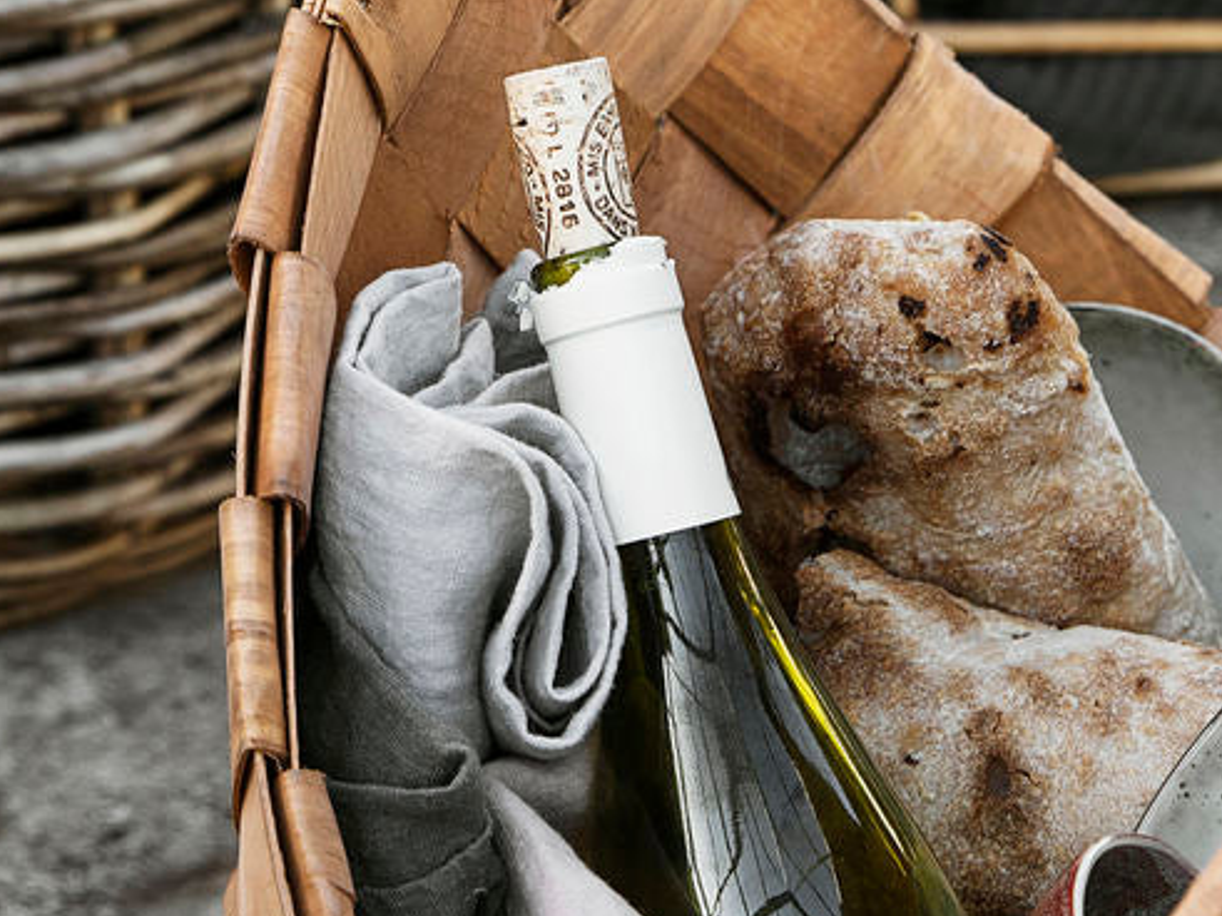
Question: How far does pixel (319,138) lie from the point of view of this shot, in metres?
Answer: About 0.895 m from the camera.

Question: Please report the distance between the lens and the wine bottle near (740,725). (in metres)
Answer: Approximately 0.940 m.

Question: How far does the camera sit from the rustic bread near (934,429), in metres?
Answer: Estimated at 0.959 m.

